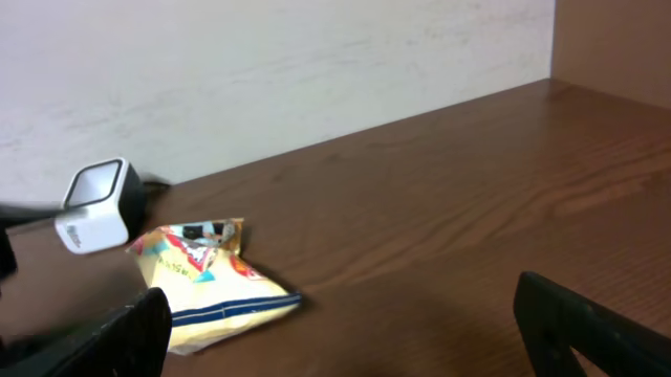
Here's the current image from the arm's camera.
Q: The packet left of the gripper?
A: yes
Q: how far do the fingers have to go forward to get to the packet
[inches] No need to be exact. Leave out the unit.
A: 5
